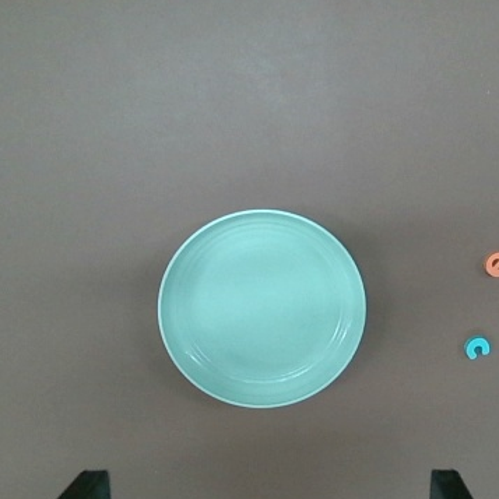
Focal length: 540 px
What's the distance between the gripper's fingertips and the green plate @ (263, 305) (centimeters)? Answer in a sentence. It measures 37.6 centimetres.
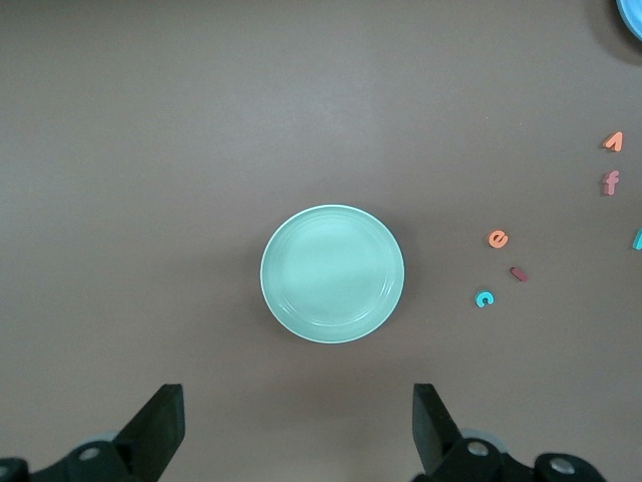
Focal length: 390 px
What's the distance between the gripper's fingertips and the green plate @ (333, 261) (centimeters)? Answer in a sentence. It measures 39.1 centimetres.
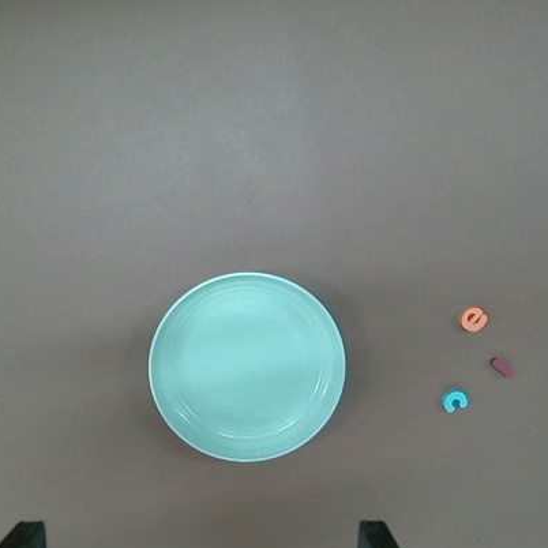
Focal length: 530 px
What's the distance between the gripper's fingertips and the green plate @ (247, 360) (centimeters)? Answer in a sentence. It measures 38.9 centimetres.
